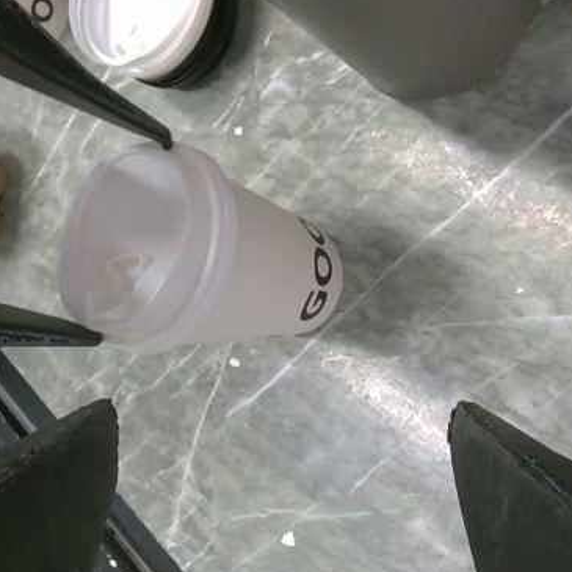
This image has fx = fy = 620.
> Identify whether the cup at pixel (x=187, y=248) is left or right of the gripper in the image.
Left for the cup at pixel (x=187, y=248).
> How much more must the gripper move forward for its fingers to be level with the cup at pixel (x=187, y=248)? No need to be exact.
Approximately 9 cm.
